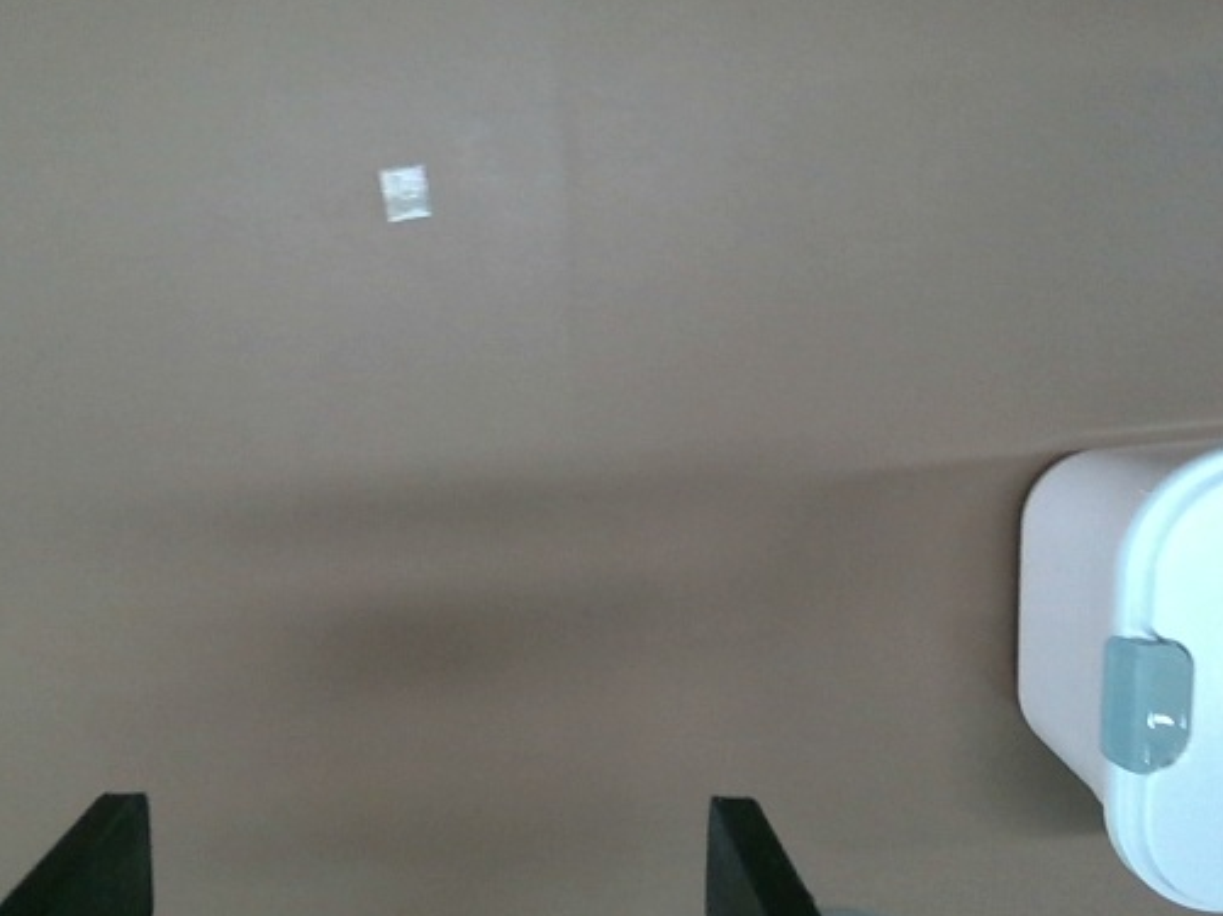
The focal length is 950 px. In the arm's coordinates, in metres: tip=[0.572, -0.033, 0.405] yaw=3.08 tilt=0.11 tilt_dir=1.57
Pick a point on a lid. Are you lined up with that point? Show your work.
Lid: at (1185, 668)
Spot straight below the gripper: (470, 431)
Gap right in the image ≈ 0.338 m
Gap up in the image ≈ -0.097 m
Image right, in the arm's axes = (cos(yaw), sin(yaw)) = (cos(3.08), sin(3.08)) = (-0.998, 0.062)
Image up, in the arm's axes = (-sin(yaw), cos(yaw)) = (-0.062, -0.998)
Move = gap right * image right + gap up * image up = 0.338 * (-0.998, 0.062) + (-0.097) * (-0.062, -0.998) = (-0.331, 0.118) m
Goal = tip + move = (0.572, -0.033) + (-0.331, 0.118) = (0.241, 0.085) m
Length of the move = sqrt((-0.331)^2 + 0.118^2) = 0.351 m
Lined up (within 0.02 m)? 0.351 >= 0.02, so no
